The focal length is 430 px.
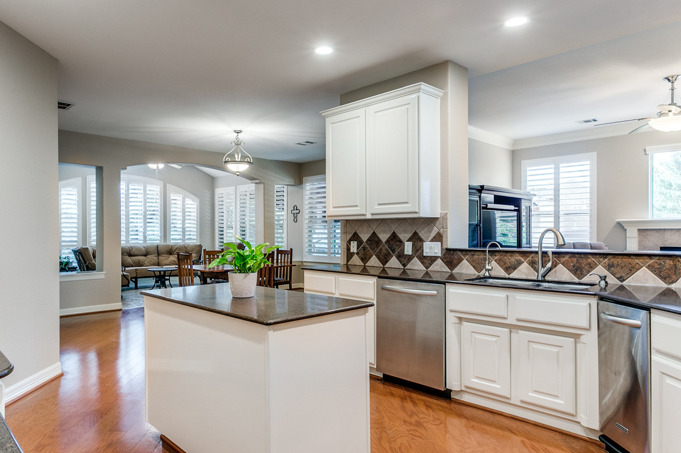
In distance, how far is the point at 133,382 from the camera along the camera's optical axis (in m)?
3.27

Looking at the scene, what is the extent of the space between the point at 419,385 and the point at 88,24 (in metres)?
3.50

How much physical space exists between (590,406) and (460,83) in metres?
2.57

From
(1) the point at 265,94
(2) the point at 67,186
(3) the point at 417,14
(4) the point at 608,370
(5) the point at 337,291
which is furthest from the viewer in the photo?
(2) the point at 67,186

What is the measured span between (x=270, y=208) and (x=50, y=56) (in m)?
5.44

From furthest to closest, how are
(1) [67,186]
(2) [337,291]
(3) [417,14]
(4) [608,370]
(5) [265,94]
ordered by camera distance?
(1) [67,186] → (5) [265,94] → (2) [337,291] → (3) [417,14] → (4) [608,370]

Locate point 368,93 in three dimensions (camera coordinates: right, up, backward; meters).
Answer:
(0.25, 1.27, -4.21)

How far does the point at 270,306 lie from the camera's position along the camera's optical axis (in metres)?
1.96

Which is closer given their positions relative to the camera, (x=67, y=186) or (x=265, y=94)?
(x=265, y=94)

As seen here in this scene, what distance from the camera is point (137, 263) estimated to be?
28.3 ft

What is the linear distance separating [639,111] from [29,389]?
23.1ft

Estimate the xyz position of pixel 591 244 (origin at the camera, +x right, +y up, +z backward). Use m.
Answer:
(3.14, -0.24, -5.87)

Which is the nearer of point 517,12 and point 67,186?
point 517,12

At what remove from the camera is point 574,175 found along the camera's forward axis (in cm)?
675

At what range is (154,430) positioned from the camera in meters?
2.51

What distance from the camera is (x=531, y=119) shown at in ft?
19.7

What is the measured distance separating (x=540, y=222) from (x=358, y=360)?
19.1 ft

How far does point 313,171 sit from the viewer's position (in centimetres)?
864

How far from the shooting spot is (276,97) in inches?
182

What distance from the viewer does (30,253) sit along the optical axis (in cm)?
303

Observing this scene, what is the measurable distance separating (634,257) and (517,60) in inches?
71.3

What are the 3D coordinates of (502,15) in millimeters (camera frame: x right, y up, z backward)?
(1033, 1374, -2962)

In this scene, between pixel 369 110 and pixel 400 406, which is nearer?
pixel 400 406
